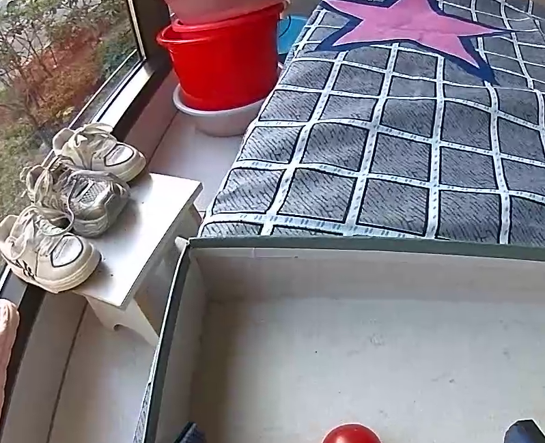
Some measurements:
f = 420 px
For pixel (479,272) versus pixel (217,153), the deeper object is pixel (217,153).
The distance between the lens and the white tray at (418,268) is 15.5 centimeters.
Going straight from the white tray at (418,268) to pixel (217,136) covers 106.7 centimeters.
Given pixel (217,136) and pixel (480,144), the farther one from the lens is pixel (217,136).
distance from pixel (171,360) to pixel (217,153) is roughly 102.9 centimeters
